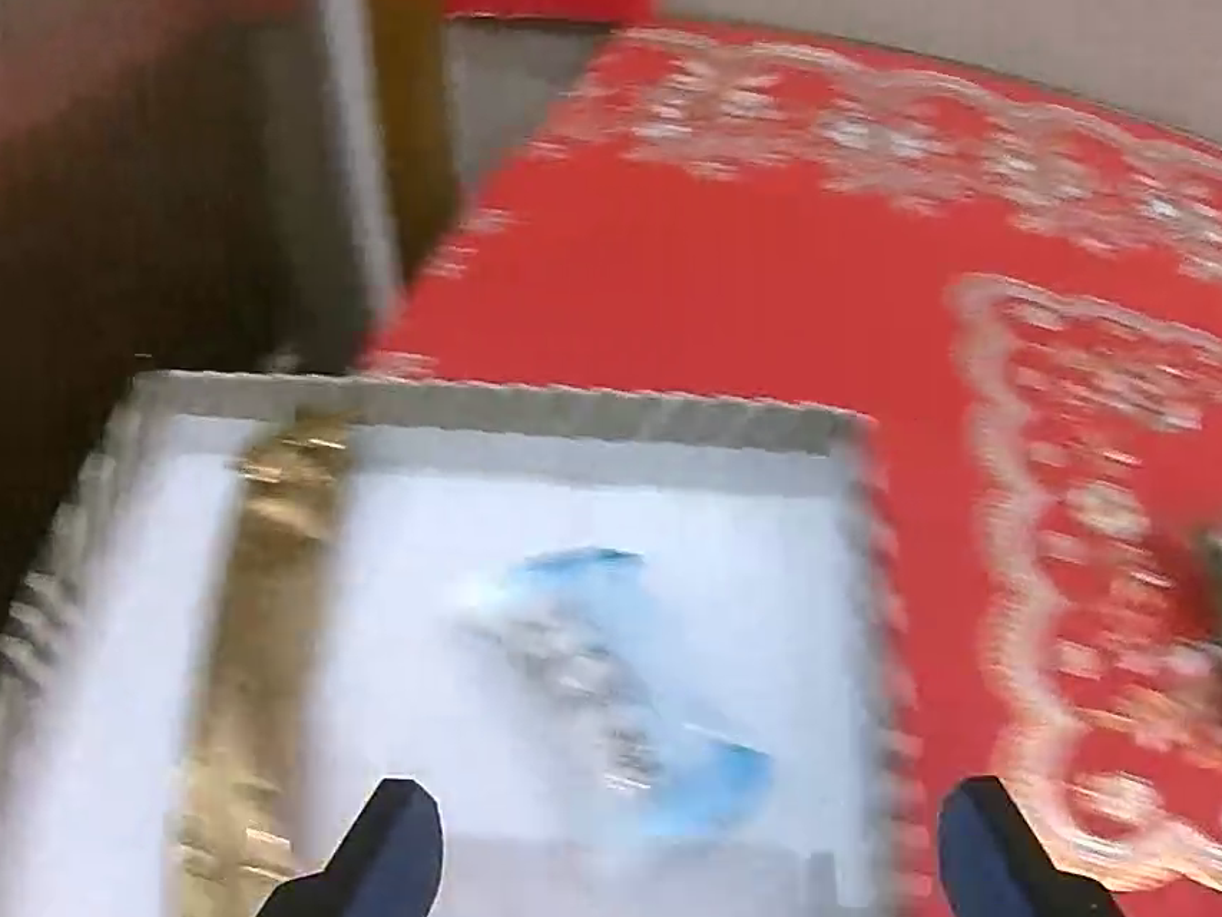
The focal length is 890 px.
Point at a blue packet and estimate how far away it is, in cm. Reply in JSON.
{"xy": [575, 619], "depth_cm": 21.6}
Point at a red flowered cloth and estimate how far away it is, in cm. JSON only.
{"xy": [1092, 328], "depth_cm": 36.3}
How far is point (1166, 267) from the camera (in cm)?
41.2
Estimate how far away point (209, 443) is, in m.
0.26
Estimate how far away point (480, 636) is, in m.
0.24
